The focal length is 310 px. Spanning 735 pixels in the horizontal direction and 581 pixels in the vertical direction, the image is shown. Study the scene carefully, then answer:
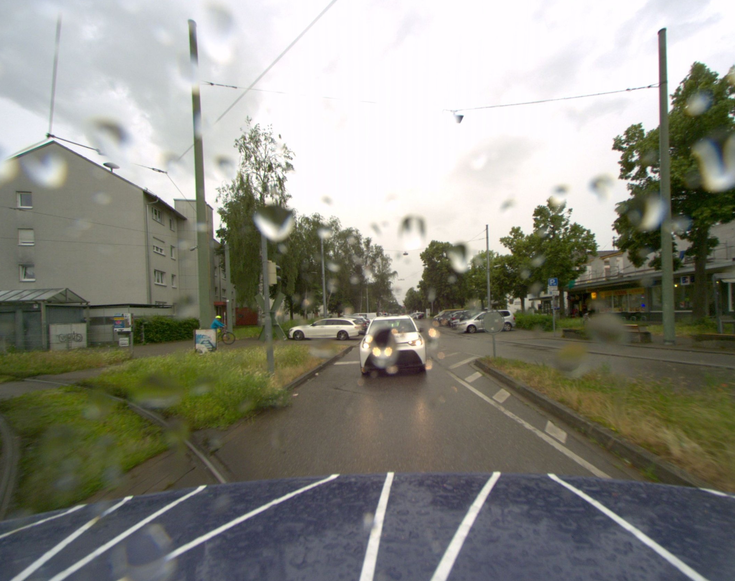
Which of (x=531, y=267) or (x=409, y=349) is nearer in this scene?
(x=409, y=349)

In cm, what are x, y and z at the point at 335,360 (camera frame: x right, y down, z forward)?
(-111, 262, 1163)

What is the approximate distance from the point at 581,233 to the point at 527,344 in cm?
1653

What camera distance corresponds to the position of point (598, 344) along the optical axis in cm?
1280

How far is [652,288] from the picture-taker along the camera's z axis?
23858 mm

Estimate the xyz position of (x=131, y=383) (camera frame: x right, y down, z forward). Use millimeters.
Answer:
(-5631, 2278, 7922)

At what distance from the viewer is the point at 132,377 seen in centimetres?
858

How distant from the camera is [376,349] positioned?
767cm

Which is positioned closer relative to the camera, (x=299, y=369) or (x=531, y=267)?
(x=299, y=369)

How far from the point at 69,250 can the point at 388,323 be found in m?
28.0

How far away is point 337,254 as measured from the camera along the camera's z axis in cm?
5027

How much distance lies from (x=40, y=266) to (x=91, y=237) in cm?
384

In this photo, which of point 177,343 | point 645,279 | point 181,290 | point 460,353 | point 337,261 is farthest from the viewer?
point 337,261

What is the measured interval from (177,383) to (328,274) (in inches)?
1232

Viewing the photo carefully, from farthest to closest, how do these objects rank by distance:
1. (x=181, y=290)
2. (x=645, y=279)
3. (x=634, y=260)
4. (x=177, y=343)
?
(x=181, y=290) → (x=645, y=279) → (x=177, y=343) → (x=634, y=260)

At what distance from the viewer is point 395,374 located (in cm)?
785

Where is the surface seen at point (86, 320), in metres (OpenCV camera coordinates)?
(-16.31, 1.82, 19.72)

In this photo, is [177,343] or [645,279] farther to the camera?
[645,279]

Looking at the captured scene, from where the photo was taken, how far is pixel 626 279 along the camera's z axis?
2453cm

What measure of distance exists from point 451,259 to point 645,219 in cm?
3816

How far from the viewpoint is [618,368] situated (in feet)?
27.0

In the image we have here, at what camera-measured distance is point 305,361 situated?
9.65 meters

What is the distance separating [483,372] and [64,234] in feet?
103
